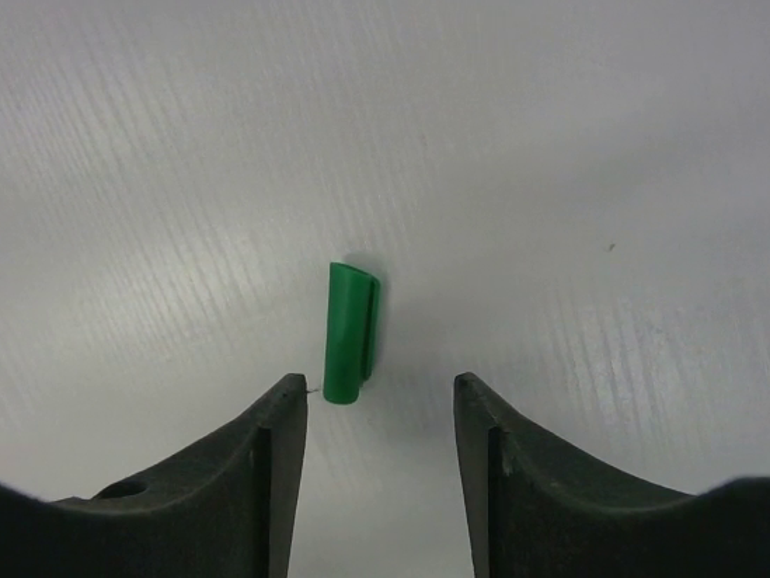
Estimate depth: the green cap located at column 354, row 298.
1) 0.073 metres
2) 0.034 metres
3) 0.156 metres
3) 0.156 metres
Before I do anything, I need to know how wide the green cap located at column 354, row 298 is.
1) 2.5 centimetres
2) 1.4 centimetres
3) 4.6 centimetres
2) 1.4 centimetres
